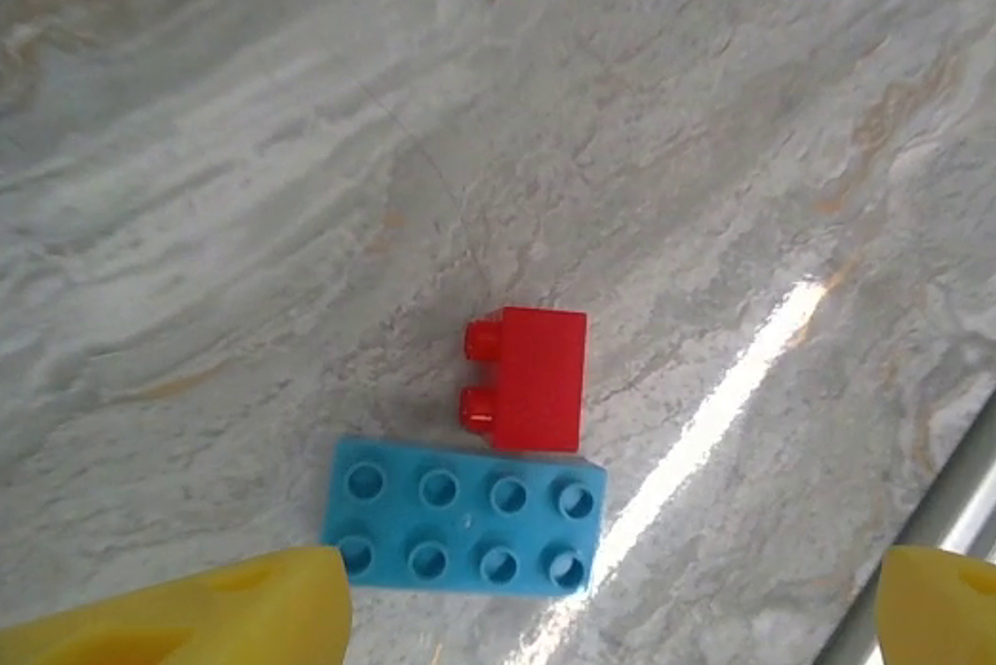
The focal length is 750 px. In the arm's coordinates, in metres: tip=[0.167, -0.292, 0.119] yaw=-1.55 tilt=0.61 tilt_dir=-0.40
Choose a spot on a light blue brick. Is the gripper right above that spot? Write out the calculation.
Light blue brick: at (463, 513)
Spot straight below the gripper: (515, 497)
Gap right in the image ~ -0.011 m
Gap up in the image ~ -0.004 m
Image right, in the arm's axes = (cos(yaw), sin(yaw)) = (cos(-1.55), sin(-1.55)) = (0.021, -1.000)
Image up, in the arm's axes = (-sin(yaw), cos(yaw)) = (1.000, 0.021)
Move = gap right * image right + gap up * image up = -0.011 * (0.021, -1.000) + (-0.004) * (1.000, 0.021) = (-0.004, 0.011) m
Goal = tip + move = (0.167, -0.292) + (-0.004, 0.011) = (0.163, -0.281) m
Length of the move = sqrt((-0.004)**2 + 0.011**2) = 0.012 m
Lined up (within 0.02 m)? 0.012 < 0.02, so yes
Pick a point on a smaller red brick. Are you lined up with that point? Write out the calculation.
Smaller red brick: at (528, 378)
Spot straight below the gripper: (515, 497)
Gap right in the image ~ 0.002 m
Gap up in the image ~ 0.027 m
Image right, in the arm's axes = (cos(yaw), sin(yaw)) = (cos(-1.55), sin(-1.55)) = (0.021, -1.000)
Image up, in the arm's axes = (-sin(yaw), cos(yaw)) = (1.000, 0.021)
Move = gap right * image right + gap up * image up = 0.002 * (0.021, -1.000) + 0.027 * (1.000, 0.021) = (0.027, -0.001) m
Goal = tip + move = (0.167, -0.292) + (0.027, -0.001) = (0.194, -0.293) m
Length of the move = sqrt(0.027**2 + (-0.001)**2) = 0.027 m
Lined up (within 0.02 m)? 0.027 >= 0.02, so no
